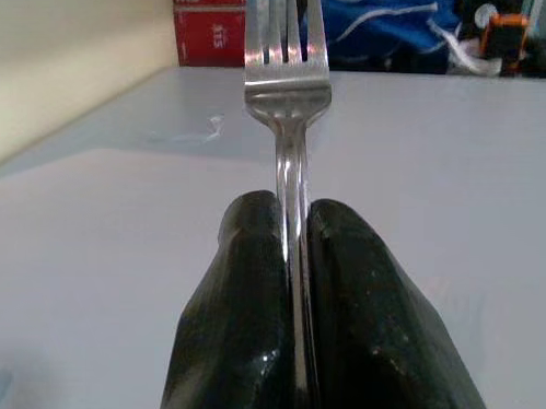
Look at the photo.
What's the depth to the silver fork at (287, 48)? I'd estimate 12.8 centimeters.
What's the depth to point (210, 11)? I'd estimate 80.7 centimeters.
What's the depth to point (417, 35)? I'd estimate 78.6 centimeters.
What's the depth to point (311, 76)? I'd estimate 12.1 centimeters.
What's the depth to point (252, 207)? I'd estimate 9.0 centimeters.
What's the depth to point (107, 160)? I'd estimate 44.6 centimeters.
